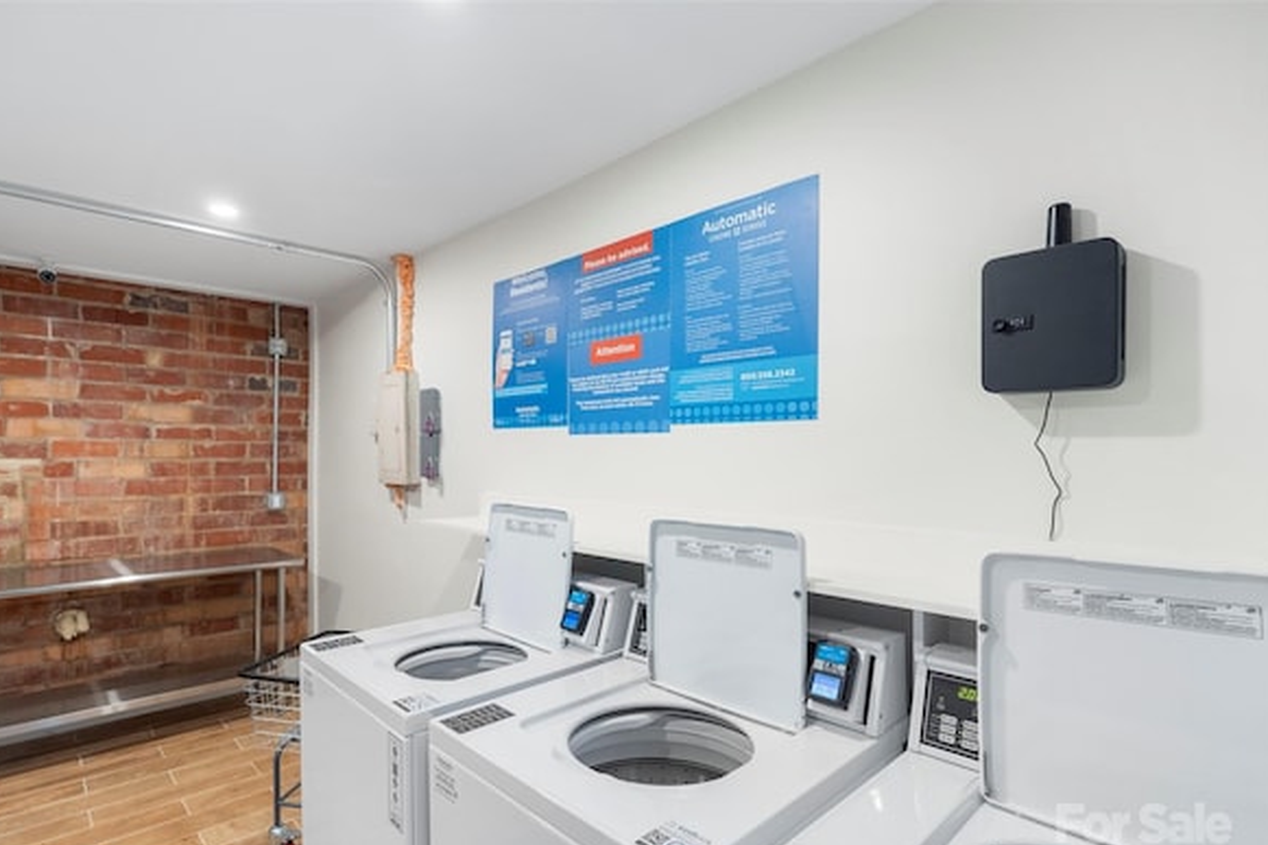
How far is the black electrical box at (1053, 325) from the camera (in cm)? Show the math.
Endpoints: (1055, 245), (1055, 392)
Physical size ≈ 24.9 cm
Size in the image = 392 - 245 = 147 px
Focal length ≈ 650 px
Depth = focal length · physical size / size in the image = 650 · 24.9 / 147 = 110.1 cm
